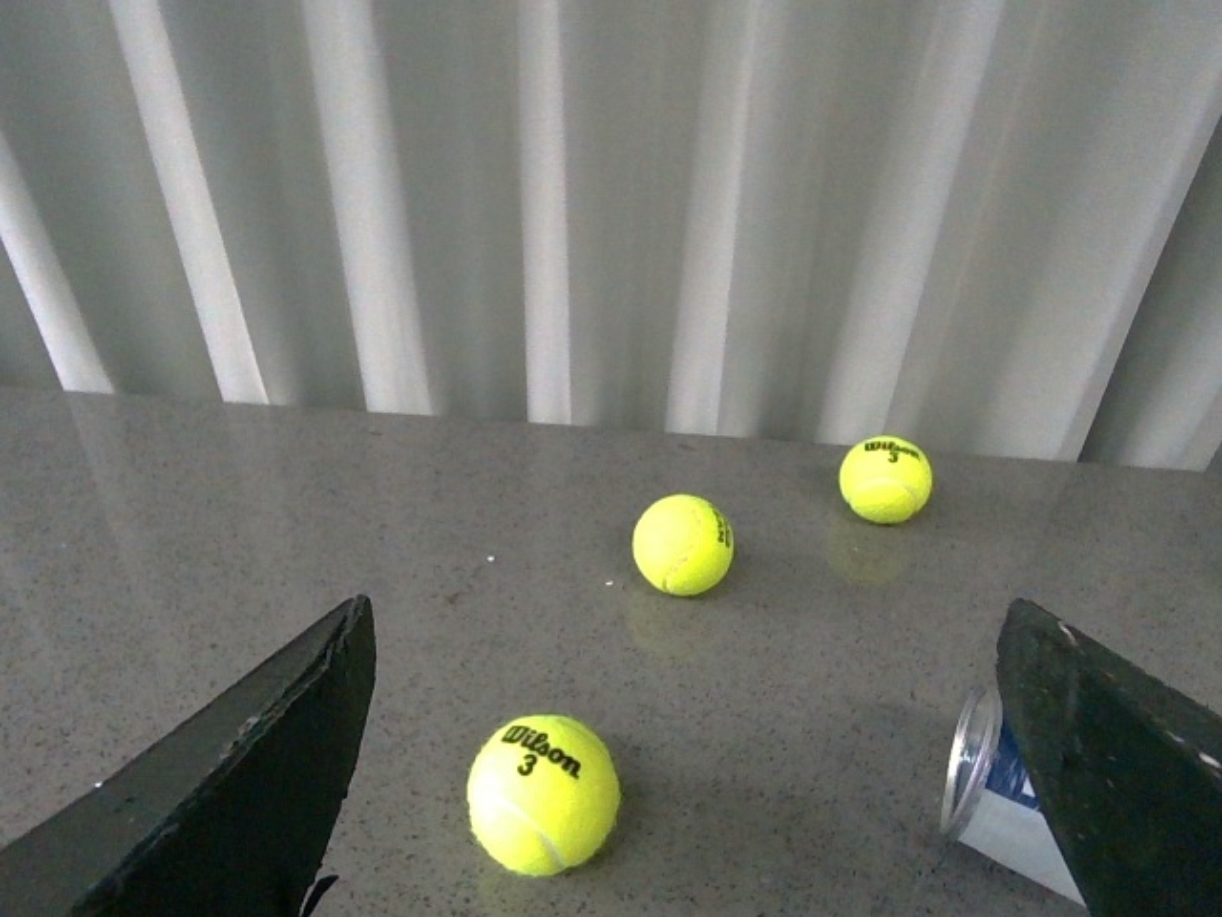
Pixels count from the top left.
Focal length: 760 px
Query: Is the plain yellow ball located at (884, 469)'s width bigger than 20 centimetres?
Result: No.
